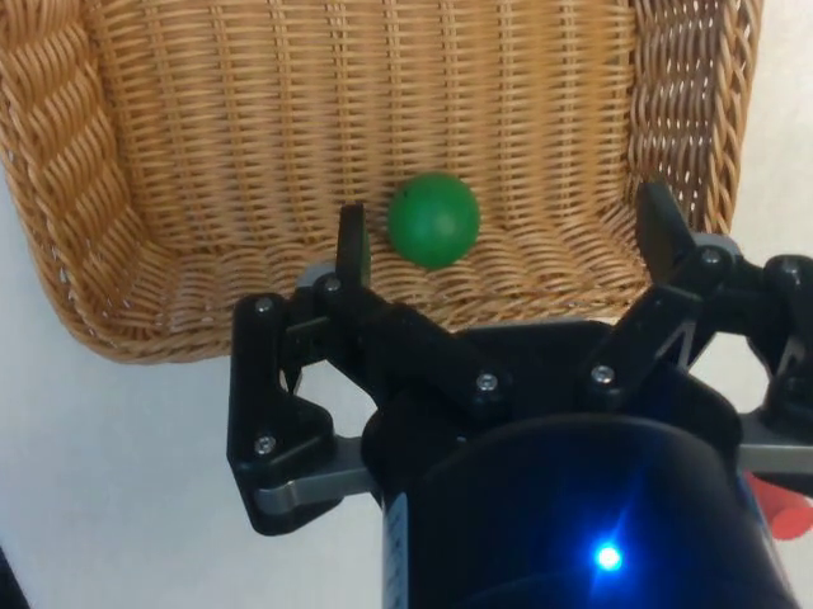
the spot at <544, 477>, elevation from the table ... 282 millimetres.
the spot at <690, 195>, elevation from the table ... 42 millimetres.
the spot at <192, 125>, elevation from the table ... 0 millimetres.
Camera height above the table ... 366 millimetres.
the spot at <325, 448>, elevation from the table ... 248 millimetres.
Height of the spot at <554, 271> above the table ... 39 millimetres.
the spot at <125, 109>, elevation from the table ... 0 millimetres.
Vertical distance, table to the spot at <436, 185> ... 25 millimetres.
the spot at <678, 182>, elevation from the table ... 33 millimetres.
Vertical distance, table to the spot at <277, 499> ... 254 millimetres.
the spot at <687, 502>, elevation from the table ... 289 millimetres.
